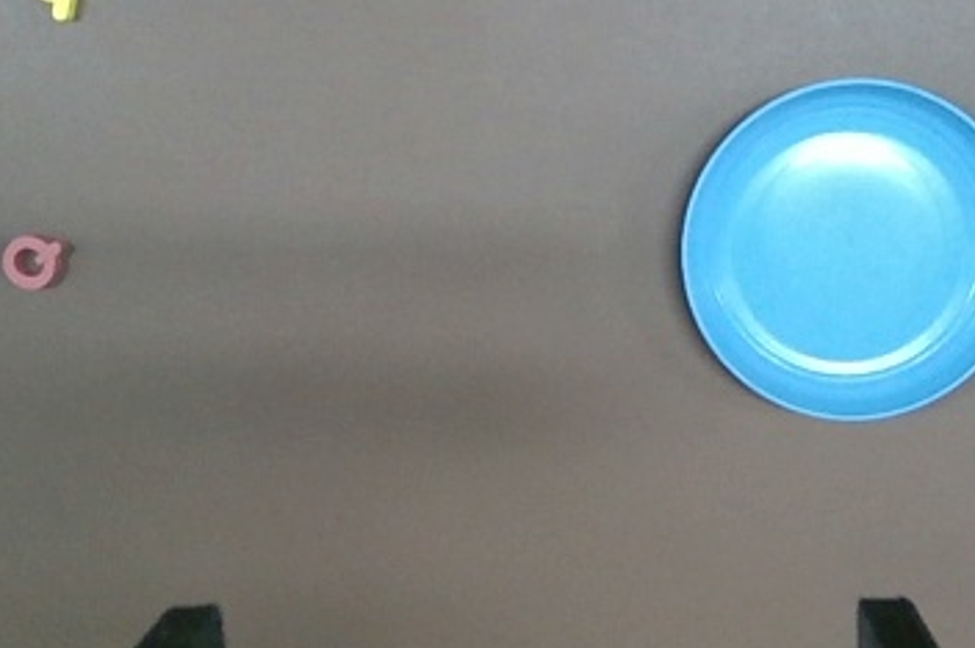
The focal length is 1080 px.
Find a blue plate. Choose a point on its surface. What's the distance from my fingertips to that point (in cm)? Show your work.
Where the fingertips would meet: pixel (545, 616), depth ~ 16.4 cm
Blue plate: pixel (860, 214), depth ~ 62.2 cm
Ahead = object depth - fingertip depth = 62.2 - 16.4 = 45.8 cm
Right of the fingertips ~ 15.2 cm
Down from the fingertips ~ -6.6 cm
Straight-line distance = sqrt(ahead**2 + right**2 + down**2) = sqrt(45.8**2 + 15.2**2 + (-6.6)**2) = 48.7 cm
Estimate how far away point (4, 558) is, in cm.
67.5
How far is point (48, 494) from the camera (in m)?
0.668
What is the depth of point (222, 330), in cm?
65.0
